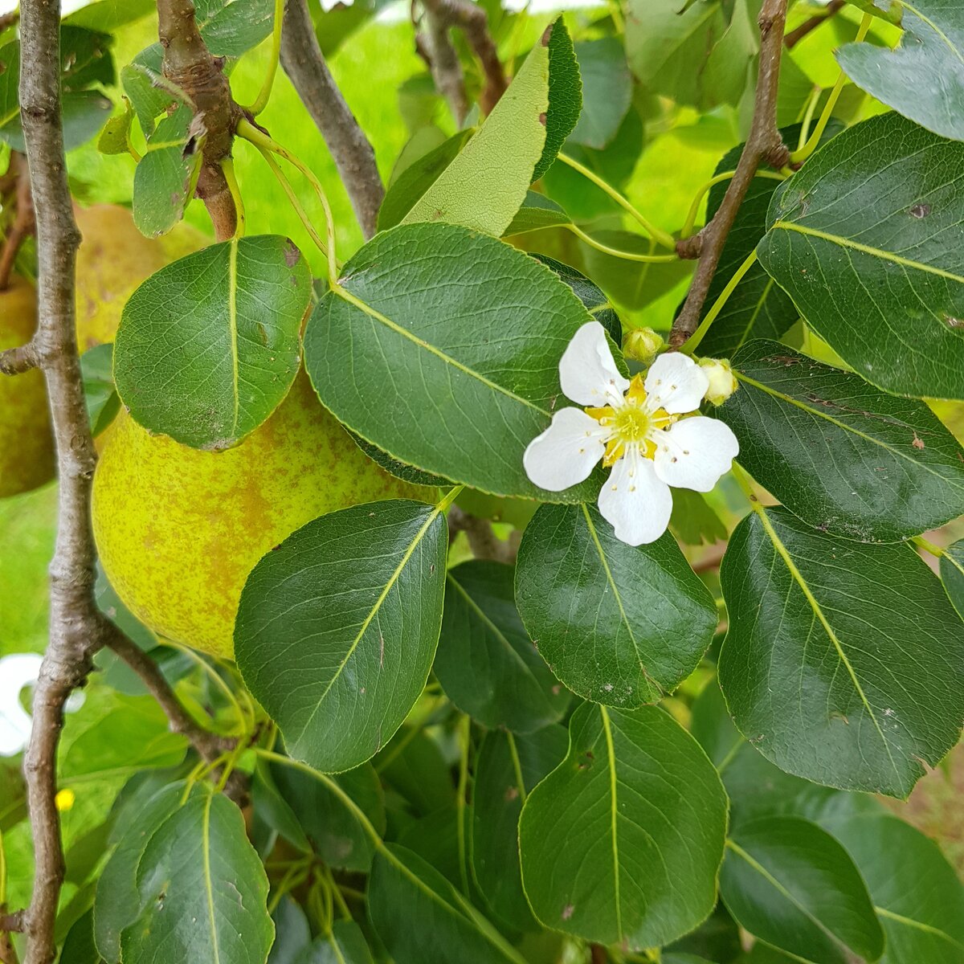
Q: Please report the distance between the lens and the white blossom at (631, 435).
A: 21.9cm
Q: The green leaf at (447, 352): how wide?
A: 3.8cm
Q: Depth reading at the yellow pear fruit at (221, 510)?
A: 25.1cm
